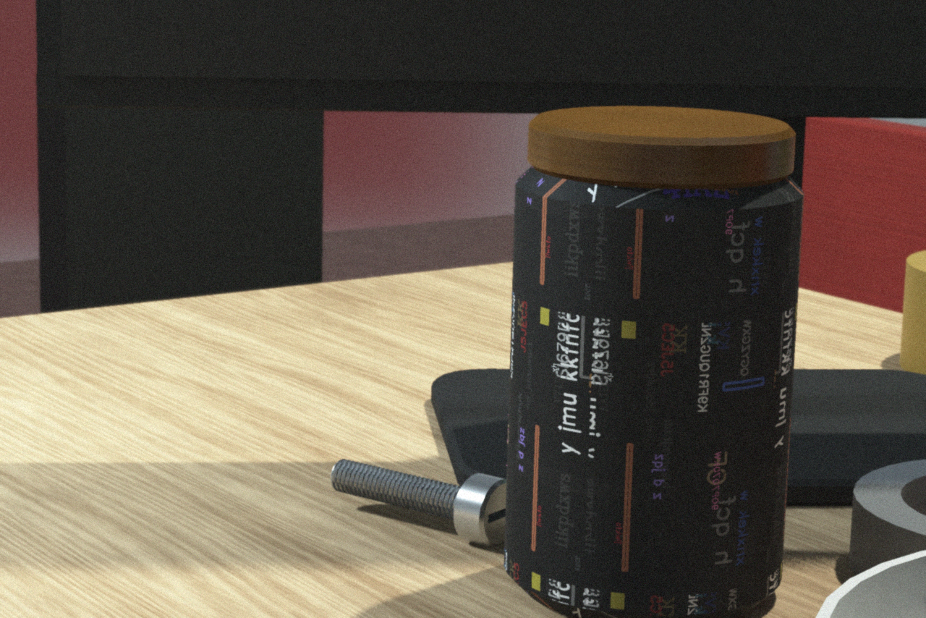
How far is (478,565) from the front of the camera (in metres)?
0.695

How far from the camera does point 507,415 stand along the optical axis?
2.759 ft

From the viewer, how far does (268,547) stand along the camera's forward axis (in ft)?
2.321

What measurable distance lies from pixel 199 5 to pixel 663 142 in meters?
0.243

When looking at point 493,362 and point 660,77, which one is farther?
point 493,362

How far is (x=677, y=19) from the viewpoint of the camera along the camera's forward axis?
80.5 cm

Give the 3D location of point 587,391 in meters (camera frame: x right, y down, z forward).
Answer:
(0.036, 0.024, 0.627)

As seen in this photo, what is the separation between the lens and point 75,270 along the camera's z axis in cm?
299.4

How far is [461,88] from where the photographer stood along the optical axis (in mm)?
804

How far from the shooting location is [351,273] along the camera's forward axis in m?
5.313

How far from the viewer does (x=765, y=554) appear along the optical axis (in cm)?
64.9

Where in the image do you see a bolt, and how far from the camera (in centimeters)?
[432, 497], 72.2 centimeters

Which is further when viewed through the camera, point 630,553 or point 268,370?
point 268,370

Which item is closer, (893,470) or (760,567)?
(760,567)

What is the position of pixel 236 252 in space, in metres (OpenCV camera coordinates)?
(-0.330, -0.083, 3.138)

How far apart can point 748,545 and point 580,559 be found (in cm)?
5.0

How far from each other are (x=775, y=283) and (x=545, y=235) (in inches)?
2.70

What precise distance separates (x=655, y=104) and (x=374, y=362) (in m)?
0.216
